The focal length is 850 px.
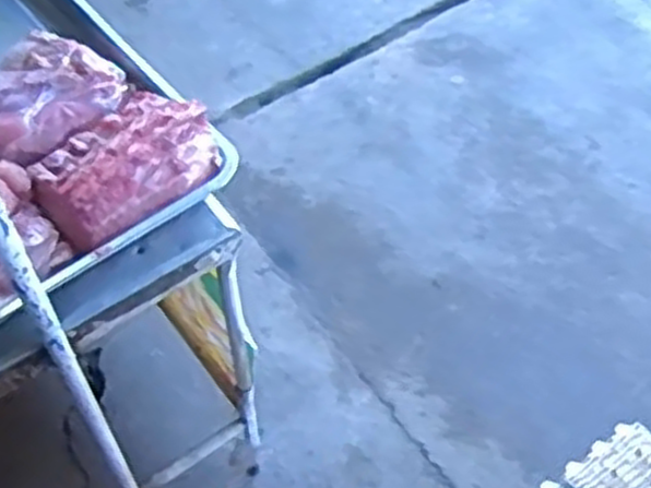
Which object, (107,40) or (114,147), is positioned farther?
(107,40)

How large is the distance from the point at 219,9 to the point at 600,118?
0.96 metres

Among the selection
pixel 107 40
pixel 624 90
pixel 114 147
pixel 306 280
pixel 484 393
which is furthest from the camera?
pixel 624 90

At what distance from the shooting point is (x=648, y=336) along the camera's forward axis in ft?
5.20

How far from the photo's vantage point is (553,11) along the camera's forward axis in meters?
2.13

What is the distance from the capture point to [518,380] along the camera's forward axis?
1.59 m

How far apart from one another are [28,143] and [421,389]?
2.931 ft

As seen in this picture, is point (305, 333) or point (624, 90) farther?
point (624, 90)

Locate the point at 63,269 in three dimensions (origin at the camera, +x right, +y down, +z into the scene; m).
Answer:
(-0.242, 0.023, 0.782)

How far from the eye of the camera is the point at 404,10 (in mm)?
2181

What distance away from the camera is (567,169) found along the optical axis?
1.81 meters

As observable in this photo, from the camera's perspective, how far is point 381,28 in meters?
2.15

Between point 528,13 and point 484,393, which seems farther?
point 528,13

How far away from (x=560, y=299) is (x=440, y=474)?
422mm

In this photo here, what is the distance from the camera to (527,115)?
1.89 meters

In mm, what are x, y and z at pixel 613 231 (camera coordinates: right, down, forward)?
(578, -23, 1739)

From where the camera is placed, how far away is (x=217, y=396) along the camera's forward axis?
4.918 feet

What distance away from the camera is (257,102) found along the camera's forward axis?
199.7cm

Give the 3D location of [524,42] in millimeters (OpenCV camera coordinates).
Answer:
(476, -482, 2074)

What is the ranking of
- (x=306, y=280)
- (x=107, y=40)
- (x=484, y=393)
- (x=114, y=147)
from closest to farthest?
1. (x=114, y=147)
2. (x=107, y=40)
3. (x=484, y=393)
4. (x=306, y=280)

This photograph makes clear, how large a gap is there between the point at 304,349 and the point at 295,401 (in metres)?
0.10

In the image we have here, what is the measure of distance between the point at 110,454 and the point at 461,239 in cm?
94.9

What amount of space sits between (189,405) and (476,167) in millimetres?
791
